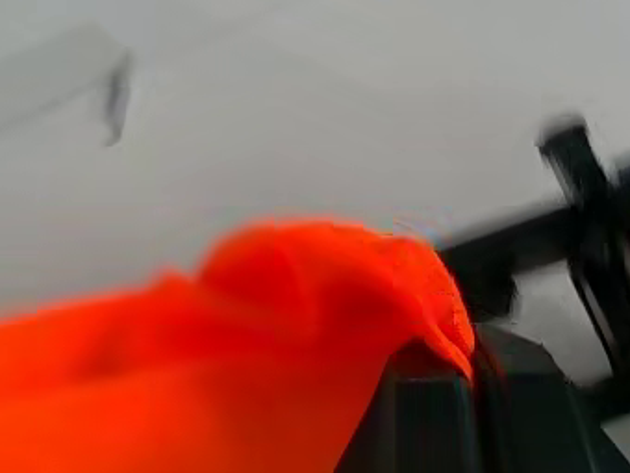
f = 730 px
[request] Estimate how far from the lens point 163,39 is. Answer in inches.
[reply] 12.2 inches
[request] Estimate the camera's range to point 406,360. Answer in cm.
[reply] 7.8 centimeters
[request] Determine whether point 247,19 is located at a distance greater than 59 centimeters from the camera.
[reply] no
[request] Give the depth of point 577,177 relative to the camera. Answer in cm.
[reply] 16.3 centimeters
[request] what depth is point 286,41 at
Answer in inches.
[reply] 13.1 inches
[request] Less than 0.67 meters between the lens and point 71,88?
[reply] yes
